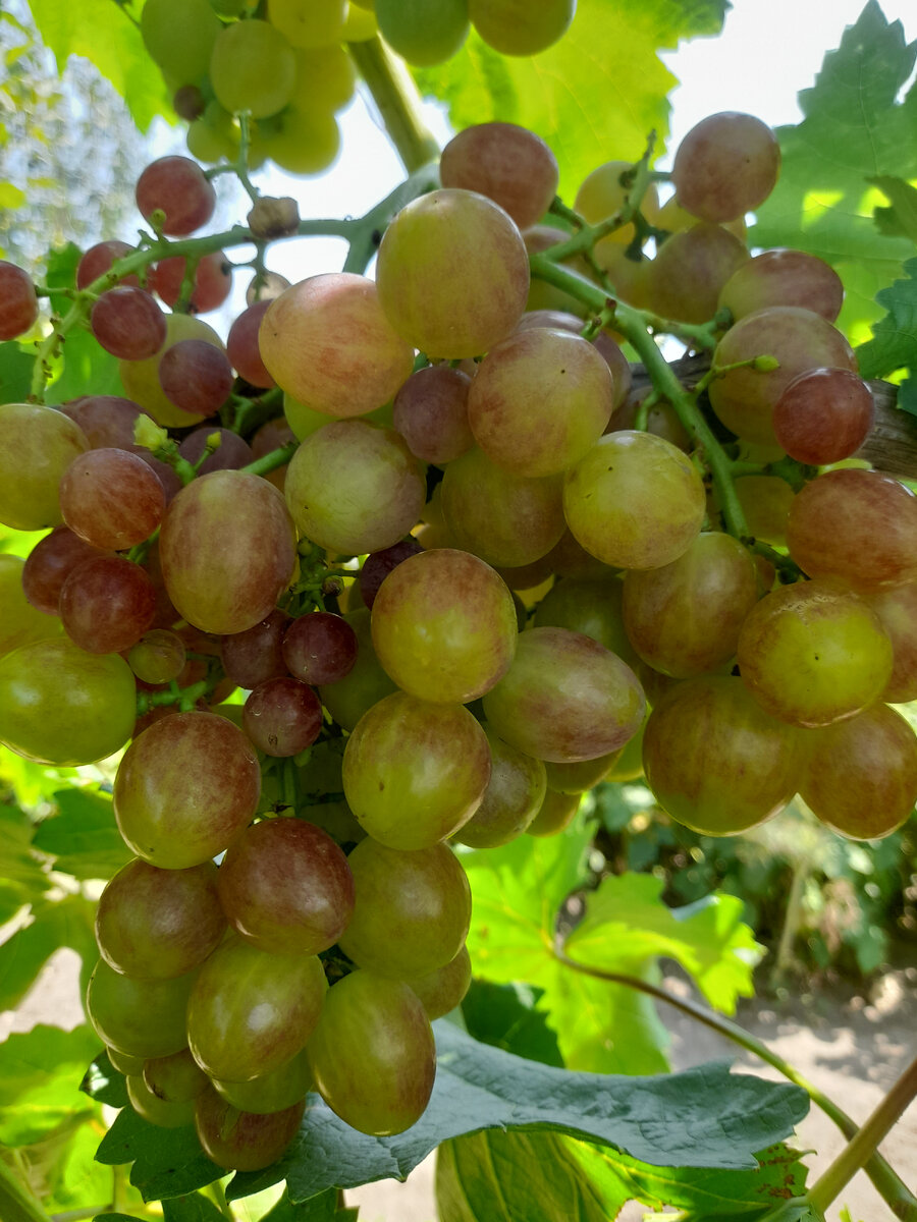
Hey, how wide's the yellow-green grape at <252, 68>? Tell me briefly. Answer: Width-wise, the yellow-green grape at <252, 68> comes in at 2.1 cm.
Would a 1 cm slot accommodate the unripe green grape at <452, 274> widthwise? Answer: No
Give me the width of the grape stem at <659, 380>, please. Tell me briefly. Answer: Measured across, the grape stem at <659, 380> comes to 0.3 cm.
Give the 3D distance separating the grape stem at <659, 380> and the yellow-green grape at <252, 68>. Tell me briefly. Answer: Between the grape stem at <659, 380> and the yellow-green grape at <252, 68>, the distance is 12.2 cm.
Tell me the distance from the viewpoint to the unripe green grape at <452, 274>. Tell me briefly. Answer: The z-distance from the camera to the unripe green grape at <452, 274> is 17.5 cm.
